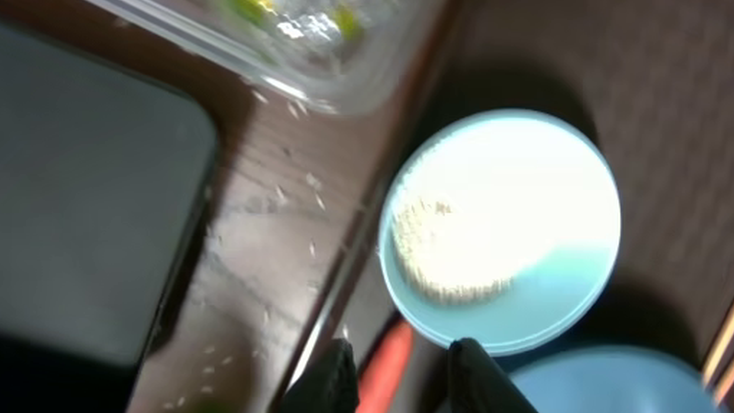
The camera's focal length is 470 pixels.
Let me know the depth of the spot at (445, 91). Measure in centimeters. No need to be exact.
25 cm

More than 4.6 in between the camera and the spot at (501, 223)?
yes

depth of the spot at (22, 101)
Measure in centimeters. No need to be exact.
23 cm

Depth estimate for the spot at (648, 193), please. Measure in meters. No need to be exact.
0.27 m

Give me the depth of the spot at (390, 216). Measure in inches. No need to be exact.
9 in

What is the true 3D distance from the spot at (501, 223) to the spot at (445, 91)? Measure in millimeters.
79 mm

